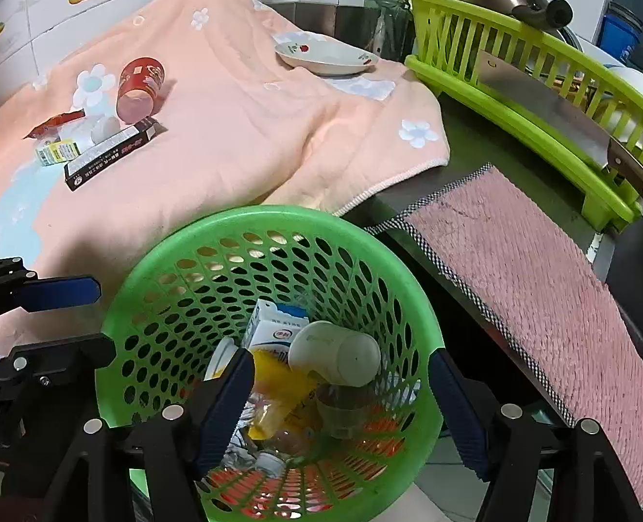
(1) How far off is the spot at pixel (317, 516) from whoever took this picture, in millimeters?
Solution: Approx. 135 millimeters.
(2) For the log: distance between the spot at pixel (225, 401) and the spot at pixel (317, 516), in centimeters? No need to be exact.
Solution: Approx. 13 centimeters.
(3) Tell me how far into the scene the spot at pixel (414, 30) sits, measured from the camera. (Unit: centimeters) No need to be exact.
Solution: Approx. 46 centimeters.
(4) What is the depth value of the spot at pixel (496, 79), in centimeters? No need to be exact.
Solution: Approx. 26 centimeters.
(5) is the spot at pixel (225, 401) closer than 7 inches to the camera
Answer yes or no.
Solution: Yes.
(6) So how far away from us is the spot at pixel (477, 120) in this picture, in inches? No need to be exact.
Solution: Approx. 15 inches.
